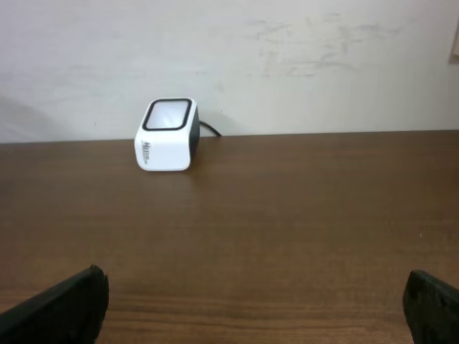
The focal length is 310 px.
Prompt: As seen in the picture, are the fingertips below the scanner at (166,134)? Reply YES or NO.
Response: YES.

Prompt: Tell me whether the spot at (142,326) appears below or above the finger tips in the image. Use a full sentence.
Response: The spot at (142,326) appears below the finger tips in the image.

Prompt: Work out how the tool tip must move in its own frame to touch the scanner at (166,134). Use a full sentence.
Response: The gripper should go 5.6 in left, 3.1 in down and 15.7 in forward.

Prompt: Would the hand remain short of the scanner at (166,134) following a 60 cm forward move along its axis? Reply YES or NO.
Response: NO.

